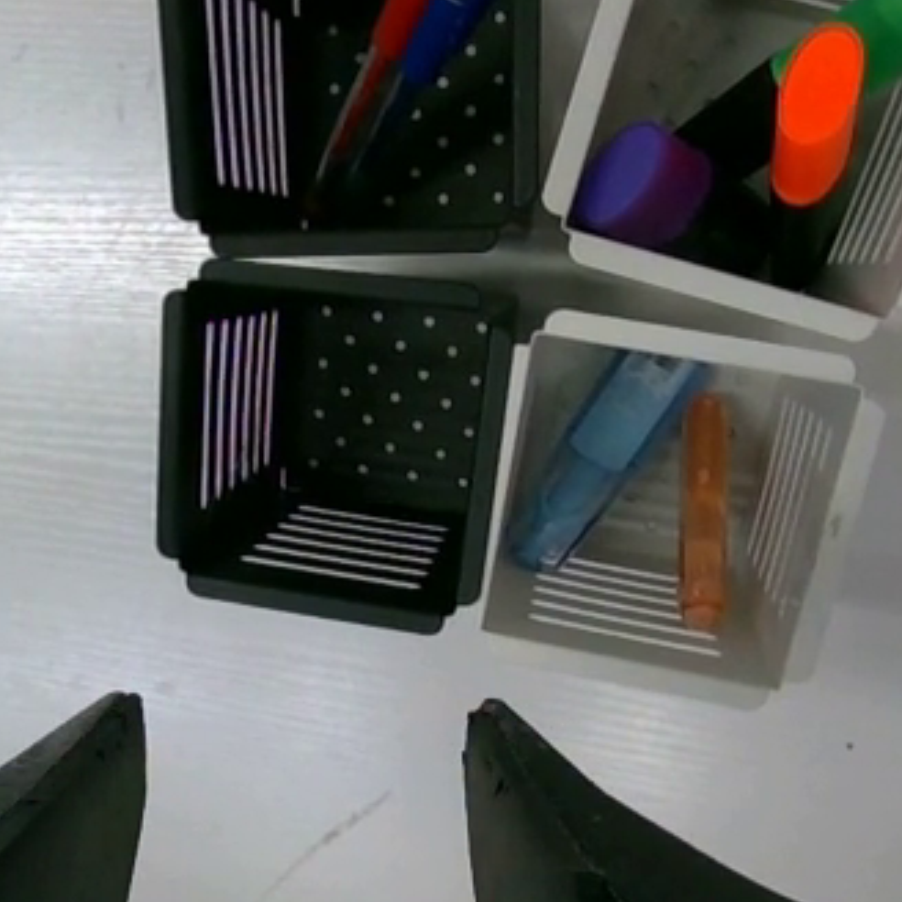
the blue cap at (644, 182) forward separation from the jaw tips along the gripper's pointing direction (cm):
14.0
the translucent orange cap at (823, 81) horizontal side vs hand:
right
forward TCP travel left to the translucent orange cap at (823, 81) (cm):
14.4
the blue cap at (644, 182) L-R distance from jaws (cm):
7.2 right
